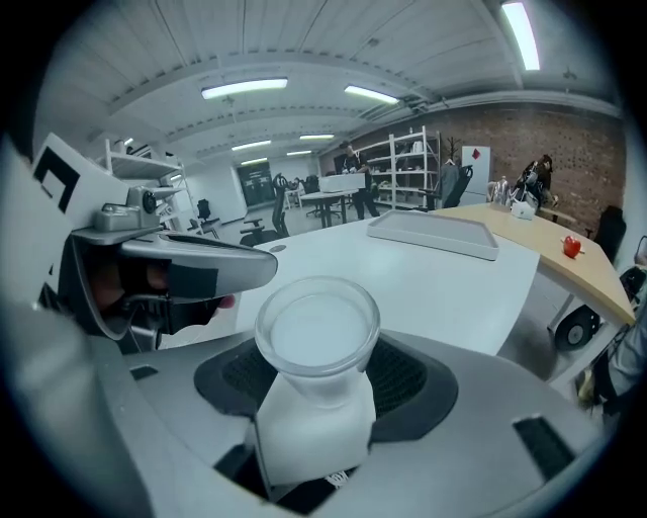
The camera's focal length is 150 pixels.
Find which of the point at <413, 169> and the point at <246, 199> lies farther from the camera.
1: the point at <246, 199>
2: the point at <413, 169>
1: the point at <246, 199>
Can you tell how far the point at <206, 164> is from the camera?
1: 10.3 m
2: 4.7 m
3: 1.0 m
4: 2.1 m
2: 4.7 m
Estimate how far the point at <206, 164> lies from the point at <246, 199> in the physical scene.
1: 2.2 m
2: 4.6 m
1: 2.2 m
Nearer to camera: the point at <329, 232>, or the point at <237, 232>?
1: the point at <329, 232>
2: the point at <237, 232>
1: the point at <329, 232>
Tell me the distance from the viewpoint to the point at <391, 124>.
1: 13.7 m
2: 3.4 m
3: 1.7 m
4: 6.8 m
2: 3.4 m
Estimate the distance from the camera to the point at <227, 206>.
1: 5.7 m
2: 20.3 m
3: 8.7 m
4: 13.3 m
1: 5.7 m
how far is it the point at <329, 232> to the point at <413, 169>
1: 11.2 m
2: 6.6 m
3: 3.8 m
3: 3.8 m
